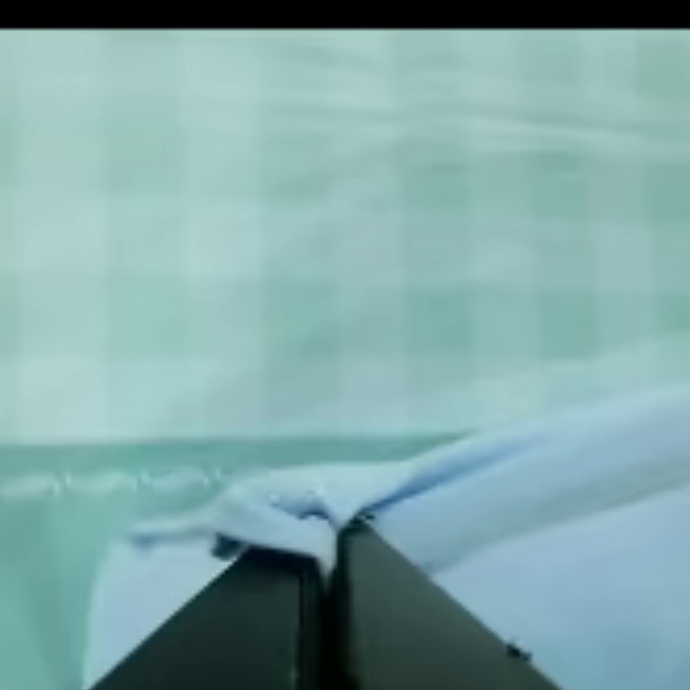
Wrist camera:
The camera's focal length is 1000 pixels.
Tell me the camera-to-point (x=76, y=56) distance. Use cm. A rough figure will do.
Somewhere near 49 cm.
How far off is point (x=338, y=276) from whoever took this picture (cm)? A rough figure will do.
Roughly 52 cm.
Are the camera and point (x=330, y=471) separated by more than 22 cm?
yes
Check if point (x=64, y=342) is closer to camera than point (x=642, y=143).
yes
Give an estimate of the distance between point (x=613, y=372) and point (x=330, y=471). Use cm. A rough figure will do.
Straight line: 18 cm.
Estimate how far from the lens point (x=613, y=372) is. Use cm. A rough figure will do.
Estimated at 56 cm.
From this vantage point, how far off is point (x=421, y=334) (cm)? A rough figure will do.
The camera is 53 cm from point (x=421, y=334).
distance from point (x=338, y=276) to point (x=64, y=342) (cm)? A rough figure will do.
approx 14 cm
